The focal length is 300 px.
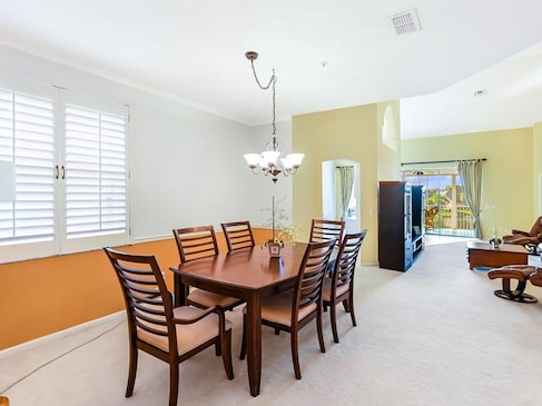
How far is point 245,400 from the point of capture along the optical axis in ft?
7.04

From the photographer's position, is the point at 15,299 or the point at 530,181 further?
the point at 530,181

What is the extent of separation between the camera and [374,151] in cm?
521

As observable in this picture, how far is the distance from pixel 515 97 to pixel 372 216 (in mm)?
4173

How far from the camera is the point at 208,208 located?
4.89 metres

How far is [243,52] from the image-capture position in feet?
9.73

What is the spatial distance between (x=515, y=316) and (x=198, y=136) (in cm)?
470

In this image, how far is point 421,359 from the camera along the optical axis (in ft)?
8.41

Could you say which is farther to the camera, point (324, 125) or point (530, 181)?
point (530, 181)

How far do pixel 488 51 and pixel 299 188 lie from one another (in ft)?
11.3

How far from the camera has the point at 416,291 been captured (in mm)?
4207

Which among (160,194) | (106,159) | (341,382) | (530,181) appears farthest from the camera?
(530,181)

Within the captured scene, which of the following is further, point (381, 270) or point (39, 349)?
point (381, 270)

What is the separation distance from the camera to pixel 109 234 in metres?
3.51

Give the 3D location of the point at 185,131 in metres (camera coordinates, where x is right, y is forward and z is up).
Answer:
(-1.26, 4.46, 1.06)

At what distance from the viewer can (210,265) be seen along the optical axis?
2.79 metres

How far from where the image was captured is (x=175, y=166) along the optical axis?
432cm

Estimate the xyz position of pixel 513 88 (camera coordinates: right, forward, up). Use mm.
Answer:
(4703, 5655, 2227)

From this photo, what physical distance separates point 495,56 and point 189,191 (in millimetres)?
4067

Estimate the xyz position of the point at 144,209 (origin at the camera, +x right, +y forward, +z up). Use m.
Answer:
(-1.62, 3.92, -0.08)

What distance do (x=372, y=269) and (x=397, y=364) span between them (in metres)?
2.91

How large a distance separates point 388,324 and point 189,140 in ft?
11.8

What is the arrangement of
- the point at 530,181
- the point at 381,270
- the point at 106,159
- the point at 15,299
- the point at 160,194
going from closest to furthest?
the point at 15,299
the point at 106,159
the point at 160,194
the point at 381,270
the point at 530,181
